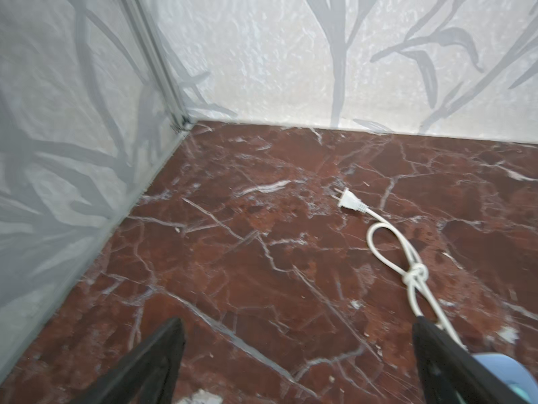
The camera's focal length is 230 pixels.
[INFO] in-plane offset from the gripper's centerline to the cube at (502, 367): 19.6 centimetres to the right and 14.2 centimetres down
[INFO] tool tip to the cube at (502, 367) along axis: 6.3 centimetres
